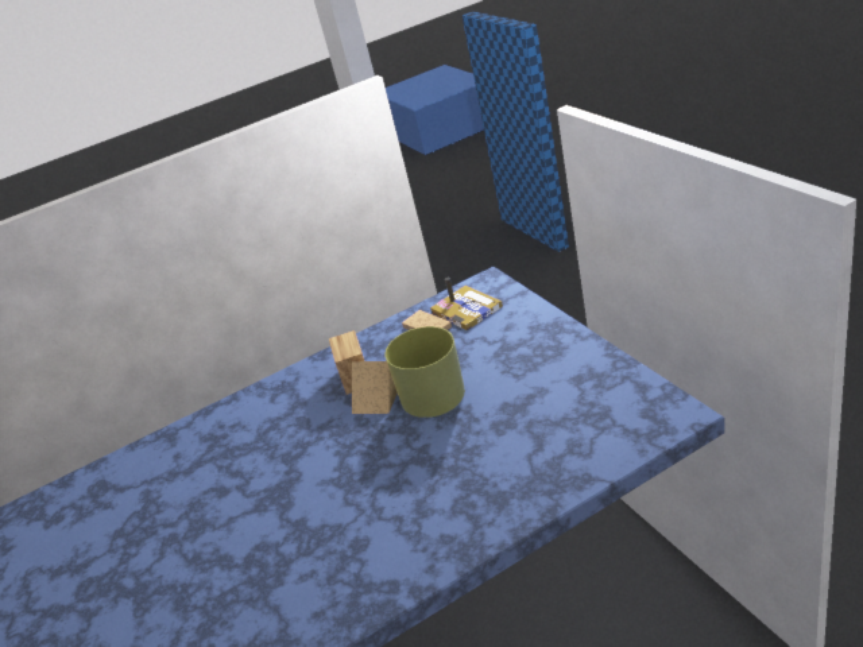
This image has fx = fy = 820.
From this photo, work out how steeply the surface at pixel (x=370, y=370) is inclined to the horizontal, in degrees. 49
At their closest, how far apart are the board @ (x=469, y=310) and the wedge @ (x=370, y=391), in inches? 6.5
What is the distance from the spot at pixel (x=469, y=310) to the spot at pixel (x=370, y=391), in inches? 9.5
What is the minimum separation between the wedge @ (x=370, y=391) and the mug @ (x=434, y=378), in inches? 0.3
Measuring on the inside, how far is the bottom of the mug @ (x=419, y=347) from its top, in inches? 3.3
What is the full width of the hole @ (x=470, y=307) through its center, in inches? 1.6
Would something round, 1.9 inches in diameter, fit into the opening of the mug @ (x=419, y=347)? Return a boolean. True
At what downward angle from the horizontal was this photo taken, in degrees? 33
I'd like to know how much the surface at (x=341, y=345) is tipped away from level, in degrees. 0
